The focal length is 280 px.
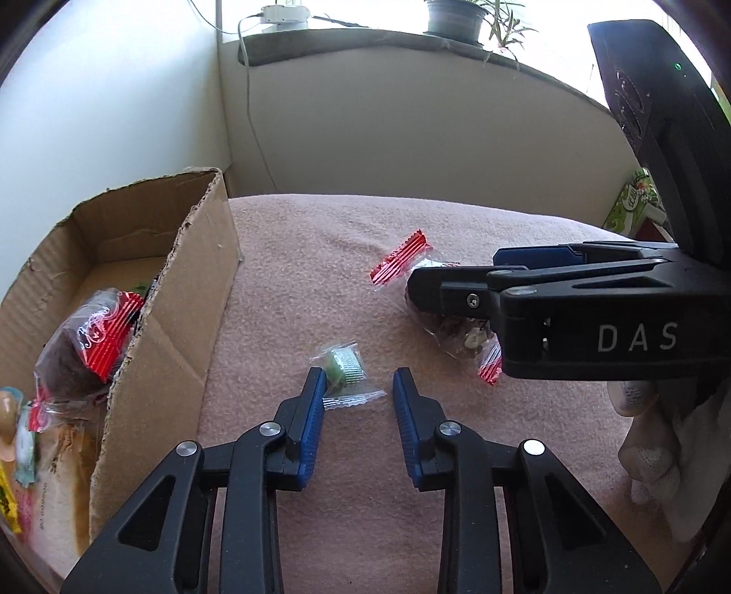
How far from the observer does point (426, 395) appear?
12.4 centimetres

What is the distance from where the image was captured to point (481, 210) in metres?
0.231

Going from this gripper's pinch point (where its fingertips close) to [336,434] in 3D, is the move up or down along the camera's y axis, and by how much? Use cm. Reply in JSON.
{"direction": "down", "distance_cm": 2.1}

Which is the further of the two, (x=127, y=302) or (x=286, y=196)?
(x=286, y=196)

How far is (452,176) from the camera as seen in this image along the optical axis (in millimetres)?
608

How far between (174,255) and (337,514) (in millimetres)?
117

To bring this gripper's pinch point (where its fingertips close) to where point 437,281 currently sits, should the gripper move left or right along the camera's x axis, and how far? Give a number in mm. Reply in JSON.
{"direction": "right", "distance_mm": 36}

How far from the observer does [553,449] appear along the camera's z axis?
104mm

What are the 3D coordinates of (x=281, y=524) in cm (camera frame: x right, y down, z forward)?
(-3.1, 8.8, 8.4)

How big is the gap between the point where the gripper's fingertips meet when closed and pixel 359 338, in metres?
0.021

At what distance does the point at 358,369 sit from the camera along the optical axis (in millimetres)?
124

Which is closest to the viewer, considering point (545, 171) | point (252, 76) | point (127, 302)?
point (127, 302)

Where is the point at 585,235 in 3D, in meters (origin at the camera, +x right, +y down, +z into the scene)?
(0.243, -0.074, 0.225)

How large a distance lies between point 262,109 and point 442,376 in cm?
62.7

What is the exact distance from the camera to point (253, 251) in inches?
7.22

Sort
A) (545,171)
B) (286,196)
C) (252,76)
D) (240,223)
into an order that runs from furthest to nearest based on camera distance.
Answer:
(545,171), (252,76), (286,196), (240,223)

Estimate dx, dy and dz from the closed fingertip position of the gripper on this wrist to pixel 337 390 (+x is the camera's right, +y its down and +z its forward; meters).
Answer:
(-0.010, 0.004, -0.009)

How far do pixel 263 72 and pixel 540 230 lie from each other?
23.16 inches

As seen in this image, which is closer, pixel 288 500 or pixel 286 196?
pixel 288 500

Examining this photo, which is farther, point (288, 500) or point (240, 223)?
point (240, 223)

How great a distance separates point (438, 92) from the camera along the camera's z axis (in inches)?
17.86

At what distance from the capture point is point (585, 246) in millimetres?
110

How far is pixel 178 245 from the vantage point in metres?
0.088

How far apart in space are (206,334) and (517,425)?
158 mm

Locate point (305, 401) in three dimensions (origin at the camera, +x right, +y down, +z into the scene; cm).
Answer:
(-1.9, 3.5, 9.6)

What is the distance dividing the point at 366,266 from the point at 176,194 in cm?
13.3

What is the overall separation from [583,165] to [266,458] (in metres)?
0.921
